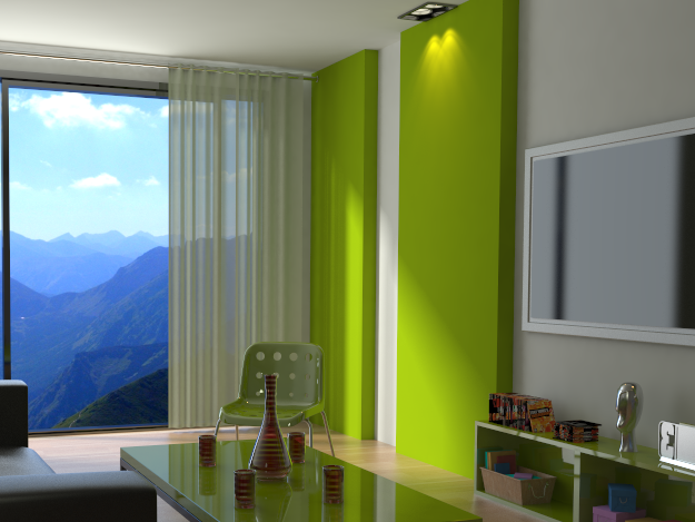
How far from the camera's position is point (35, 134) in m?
12.6

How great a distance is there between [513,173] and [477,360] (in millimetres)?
1021

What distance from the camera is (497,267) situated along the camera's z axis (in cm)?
527

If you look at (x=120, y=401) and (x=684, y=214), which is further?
(x=120, y=401)

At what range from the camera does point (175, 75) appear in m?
6.95

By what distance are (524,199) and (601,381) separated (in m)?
1.06

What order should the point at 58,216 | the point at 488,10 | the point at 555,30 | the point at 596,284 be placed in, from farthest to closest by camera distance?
the point at 58,216
the point at 488,10
the point at 555,30
the point at 596,284

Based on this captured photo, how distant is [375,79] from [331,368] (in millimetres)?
2055

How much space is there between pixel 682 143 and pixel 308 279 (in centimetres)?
375

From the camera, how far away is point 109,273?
1283cm

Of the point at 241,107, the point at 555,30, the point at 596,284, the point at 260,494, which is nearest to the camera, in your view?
the point at 260,494

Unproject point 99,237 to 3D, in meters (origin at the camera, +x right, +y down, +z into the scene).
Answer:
(-3.25, -0.31, 12.81)

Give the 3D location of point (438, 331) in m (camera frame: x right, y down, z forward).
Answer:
(0.53, 0.41, 5.79)

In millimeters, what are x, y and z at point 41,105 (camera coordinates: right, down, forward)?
(-3938, -2005, 12632)

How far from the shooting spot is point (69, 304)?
12.7 m

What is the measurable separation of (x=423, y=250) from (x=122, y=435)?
2.49 m

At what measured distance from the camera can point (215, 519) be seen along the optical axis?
308 cm

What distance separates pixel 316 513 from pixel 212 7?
3.42m

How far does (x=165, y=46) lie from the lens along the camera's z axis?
21.6 ft

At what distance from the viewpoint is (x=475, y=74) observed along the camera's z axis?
5502 millimetres

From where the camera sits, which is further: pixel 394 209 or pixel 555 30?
pixel 394 209

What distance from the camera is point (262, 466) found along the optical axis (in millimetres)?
3618
